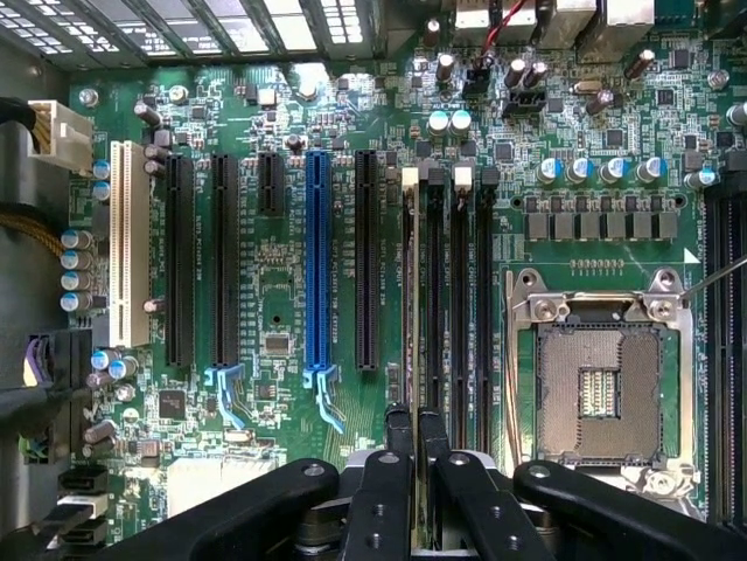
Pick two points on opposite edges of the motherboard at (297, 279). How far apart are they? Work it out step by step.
Physical size ~ 26.8 cm
Opposite edges: (71, 289), (705, 263)
Size in the image = sqrt((705 - 71)**2 + (289 - 263)**2) = 635 px
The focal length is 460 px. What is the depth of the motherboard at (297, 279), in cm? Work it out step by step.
Distance from the camera = focal length * physical size / size in the image = 460 * 26.8 / 635 = 19.4 cm
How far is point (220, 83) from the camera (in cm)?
20.1
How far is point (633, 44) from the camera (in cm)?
17.7
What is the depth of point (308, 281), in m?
0.192
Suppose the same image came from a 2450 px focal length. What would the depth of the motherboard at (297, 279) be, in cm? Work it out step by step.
Distance from the camera = focal length * physical size / size in the image = 2450 * 26.8 / 635 = 103.4 cm
